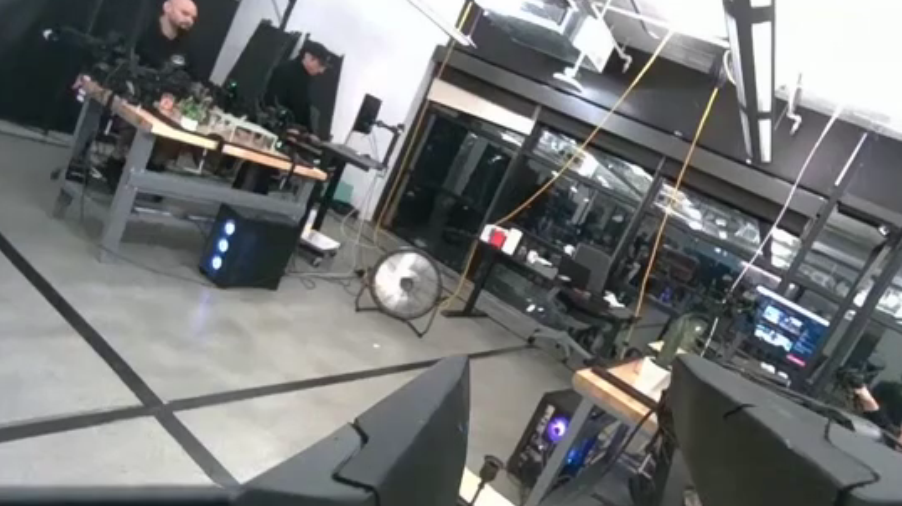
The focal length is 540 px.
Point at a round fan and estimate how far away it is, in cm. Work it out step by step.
Position in the image: (404, 277)
Edges: (373, 300), (436, 269)
Span in pixels = √((436 − 373)² + (300 − 269)²) = 70 px
True span ≈ 56.0 cm
Distance from the camera = focal length × true span / span in pixels = 540 × 56.0 / 70 = 432.0 cm
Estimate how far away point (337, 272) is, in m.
4.84
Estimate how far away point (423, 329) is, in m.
4.56
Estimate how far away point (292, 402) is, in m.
2.70
